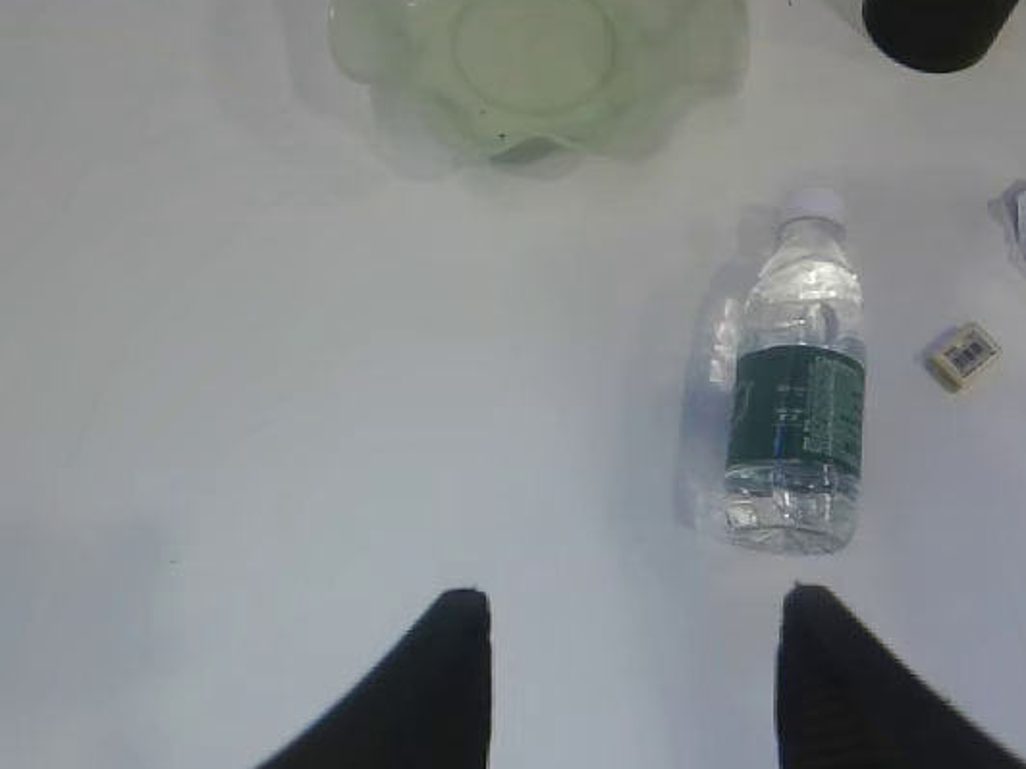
Question: Which way should the yellow eraser be pushed to move it toward the middle of the photo, left or right?
Answer: Left

Question: Would the centre of the photo get closer to the yellow eraser if the yellow eraser were nudged slightly leftward?
Answer: Yes

